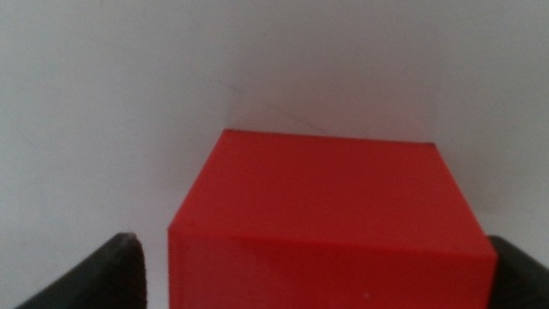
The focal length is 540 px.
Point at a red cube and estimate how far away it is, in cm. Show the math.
Location: (328, 239)
Edge pixels: (168, 238), (485, 238)
Size in pixels = 485 - 168 = 317 px
Actual size ≈ 5.6 cm
Distance from the camera = focal length × actual size / size in pixels = 540 × 5.6 / 317 = 9.5 cm
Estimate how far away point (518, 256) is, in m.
0.10
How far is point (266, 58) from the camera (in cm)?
12.8
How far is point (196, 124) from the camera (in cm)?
13.5
